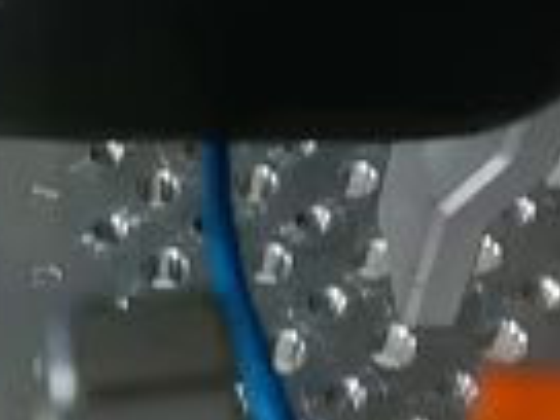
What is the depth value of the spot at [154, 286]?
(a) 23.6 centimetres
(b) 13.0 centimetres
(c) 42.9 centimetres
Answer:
a
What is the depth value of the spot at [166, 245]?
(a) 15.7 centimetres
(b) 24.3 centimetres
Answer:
b
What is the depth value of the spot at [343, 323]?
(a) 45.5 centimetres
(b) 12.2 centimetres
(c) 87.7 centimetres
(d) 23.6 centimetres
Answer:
d
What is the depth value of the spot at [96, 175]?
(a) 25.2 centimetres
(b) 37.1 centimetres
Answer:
a
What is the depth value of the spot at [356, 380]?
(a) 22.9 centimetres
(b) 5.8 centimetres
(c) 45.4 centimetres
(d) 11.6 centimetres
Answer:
a
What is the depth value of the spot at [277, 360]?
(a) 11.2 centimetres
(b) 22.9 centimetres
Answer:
b
